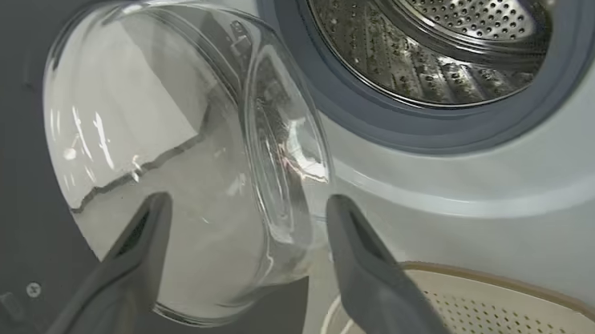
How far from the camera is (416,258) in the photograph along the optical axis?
0.58 meters

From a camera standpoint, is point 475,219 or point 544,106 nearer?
point 544,106

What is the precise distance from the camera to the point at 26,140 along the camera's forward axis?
20.2 cm

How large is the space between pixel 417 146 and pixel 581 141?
0.15 metres

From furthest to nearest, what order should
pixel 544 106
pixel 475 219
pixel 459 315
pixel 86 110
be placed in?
pixel 459 315 > pixel 475 219 > pixel 544 106 > pixel 86 110

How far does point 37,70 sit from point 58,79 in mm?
13

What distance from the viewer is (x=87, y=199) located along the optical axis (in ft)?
0.72

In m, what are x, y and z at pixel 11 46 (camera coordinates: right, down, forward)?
(-0.170, -0.072, 0.207)

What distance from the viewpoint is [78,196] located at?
0.714 feet

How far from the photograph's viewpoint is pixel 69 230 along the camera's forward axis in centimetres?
21.1

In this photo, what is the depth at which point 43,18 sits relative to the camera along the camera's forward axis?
0.757ft

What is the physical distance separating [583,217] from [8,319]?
44.6 centimetres

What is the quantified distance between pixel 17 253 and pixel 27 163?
0.05 meters

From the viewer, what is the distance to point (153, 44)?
265 mm

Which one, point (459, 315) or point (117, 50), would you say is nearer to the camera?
point (117, 50)

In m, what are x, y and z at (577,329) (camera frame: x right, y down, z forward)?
(0.264, 0.154, 0.417)

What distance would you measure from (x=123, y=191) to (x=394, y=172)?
0.36 metres

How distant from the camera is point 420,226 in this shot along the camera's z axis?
1.765 feet

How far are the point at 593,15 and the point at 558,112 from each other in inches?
3.41

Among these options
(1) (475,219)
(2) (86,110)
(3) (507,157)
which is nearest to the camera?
(2) (86,110)

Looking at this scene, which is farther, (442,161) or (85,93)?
(442,161)

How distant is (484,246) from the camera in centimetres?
49.4

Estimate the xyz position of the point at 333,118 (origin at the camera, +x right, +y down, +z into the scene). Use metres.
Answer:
(0.044, -0.061, 0.511)
